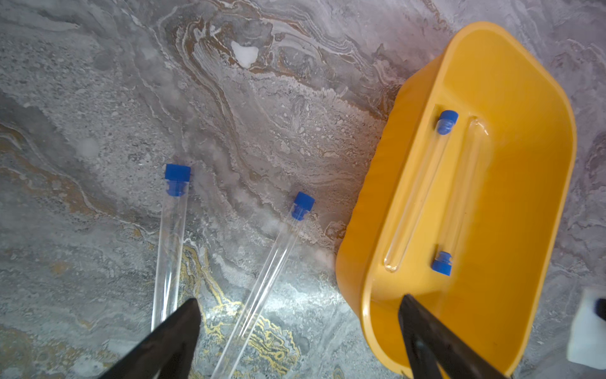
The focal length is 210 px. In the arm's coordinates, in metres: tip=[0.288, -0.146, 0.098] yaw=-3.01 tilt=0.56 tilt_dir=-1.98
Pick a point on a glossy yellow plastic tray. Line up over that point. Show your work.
Glossy yellow plastic tray: at (484, 79)
Where the gripper would land: (269, 252)
Offset right in the image ≈ 0.194 m
Offset up in the image ≈ 0.142 m
Image right, in the arm's axes = (cos(yaw), sin(yaw)) = (cos(-3.01), sin(-3.01)) = (-0.991, -0.131)
Image up, in the arm's axes = (-sin(yaw), cos(yaw)) = (0.131, -0.991)
Move = offset right · image right + offset up · image up = 0.194 · (-0.991, -0.131) + 0.142 · (0.131, -0.991) = (-0.174, -0.166) m
Goal = tip + move = (0.288, -0.146) + (-0.174, -0.166) = (0.114, -0.312) m
Distance to move = √((-0.174)² + (-0.166)²) = 0.240 m
Lined up before the move (within 0.02 m)? 0.240 ≥ 0.02, so no
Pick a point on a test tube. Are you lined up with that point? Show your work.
Test tube: at (177, 172)
Where the gripper would land: (269, 252)
Offset right in the image ≈ -0.065 m
Offset up in the image ≈ 0.060 m
Image right, in the arm's axes = (cos(yaw), sin(yaw)) = (cos(-3.01), sin(-3.01)) = (-0.991, -0.131)
Image up, in the arm's axes = (-sin(yaw), cos(yaw)) = (0.131, -0.991)
Move = offset right · image right + offset up · image up = -0.065 · (-0.991, -0.131) + 0.060 · (0.131, -0.991) = (0.072, -0.051) m
Goal = tip + move = (0.288, -0.146) + (0.072, -0.051) = (0.360, -0.197) m
Distance to move = √(0.072² + (-0.051)²) = 0.088 m
Lined up (within 0.02 m)? 0.088 ≥ 0.02, so no
